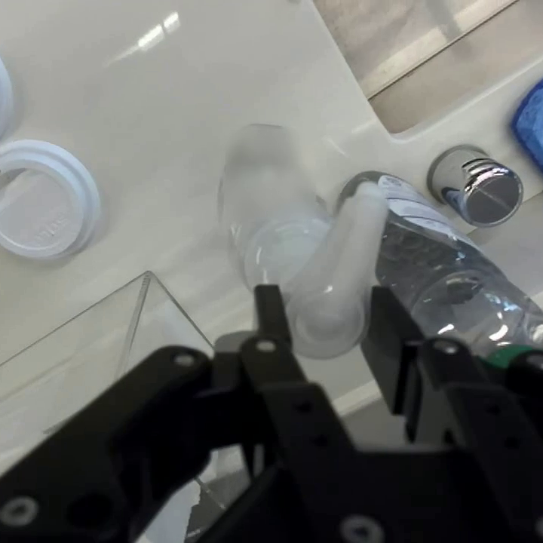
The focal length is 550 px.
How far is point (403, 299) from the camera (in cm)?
27.6
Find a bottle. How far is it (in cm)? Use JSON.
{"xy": [464, 302], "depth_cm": 24.6}
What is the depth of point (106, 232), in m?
0.42
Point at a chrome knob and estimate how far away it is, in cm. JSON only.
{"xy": [474, 183], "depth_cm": 35.2}
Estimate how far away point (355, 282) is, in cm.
16.3
